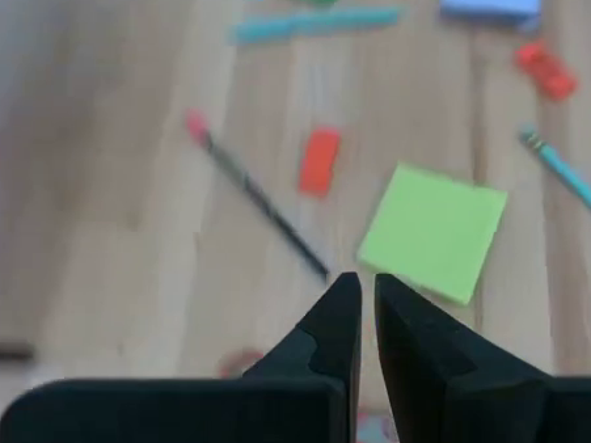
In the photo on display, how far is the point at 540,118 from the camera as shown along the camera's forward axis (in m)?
0.294

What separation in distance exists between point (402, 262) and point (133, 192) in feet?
0.645

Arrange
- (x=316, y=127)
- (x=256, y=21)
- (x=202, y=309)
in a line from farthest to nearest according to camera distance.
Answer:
(x=256, y=21), (x=316, y=127), (x=202, y=309)

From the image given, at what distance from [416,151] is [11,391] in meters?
0.308

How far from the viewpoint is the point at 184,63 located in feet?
1.132

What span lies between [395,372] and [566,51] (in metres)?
0.335

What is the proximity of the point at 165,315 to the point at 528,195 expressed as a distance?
256 millimetres

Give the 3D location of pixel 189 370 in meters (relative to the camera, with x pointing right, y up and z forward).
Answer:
(-0.066, -0.093, 0.270)

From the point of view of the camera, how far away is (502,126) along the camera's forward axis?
295mm

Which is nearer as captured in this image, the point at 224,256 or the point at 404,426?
the point at 404,426

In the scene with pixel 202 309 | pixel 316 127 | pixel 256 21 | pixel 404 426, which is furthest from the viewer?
pixel 256 21

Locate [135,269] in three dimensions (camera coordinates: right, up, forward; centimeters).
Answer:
(-10.7, -3.2, 29.5)

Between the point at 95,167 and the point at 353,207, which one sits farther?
the point at 95,167

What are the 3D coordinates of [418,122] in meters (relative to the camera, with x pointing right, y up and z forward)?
(0.090, 0.073, 0.304)

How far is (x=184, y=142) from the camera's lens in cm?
32.2

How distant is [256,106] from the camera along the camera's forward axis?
324 mm

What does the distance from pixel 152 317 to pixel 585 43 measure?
1.233 ft

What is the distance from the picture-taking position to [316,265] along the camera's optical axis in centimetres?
27.7

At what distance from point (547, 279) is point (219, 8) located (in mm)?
327

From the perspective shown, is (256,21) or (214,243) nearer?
(214,243)

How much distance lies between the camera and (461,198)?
0.267 meters

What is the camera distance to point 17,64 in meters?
0.364

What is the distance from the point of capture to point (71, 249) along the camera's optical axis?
1.002 feet
